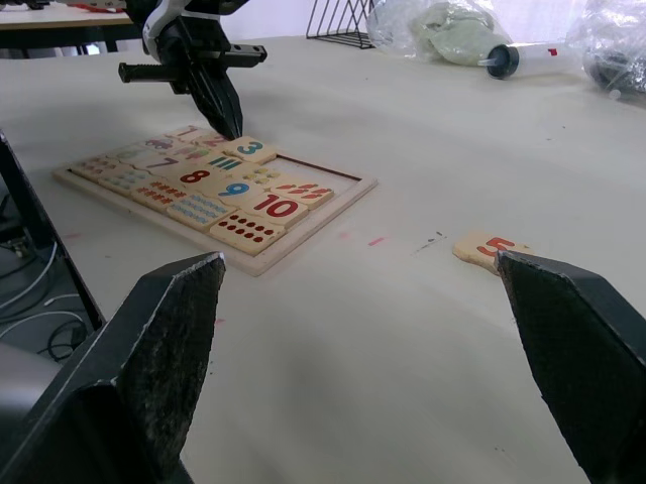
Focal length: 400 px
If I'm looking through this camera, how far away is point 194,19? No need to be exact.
0.31 metres.
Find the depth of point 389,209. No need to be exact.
0.25 metres.
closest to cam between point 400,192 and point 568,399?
Point 568,399.
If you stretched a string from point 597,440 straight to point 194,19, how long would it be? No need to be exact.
0.36 metres.
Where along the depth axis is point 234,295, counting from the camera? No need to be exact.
0.18 metres.
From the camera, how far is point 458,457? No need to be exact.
0.12 metres.
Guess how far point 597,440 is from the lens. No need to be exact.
0.07 metres.
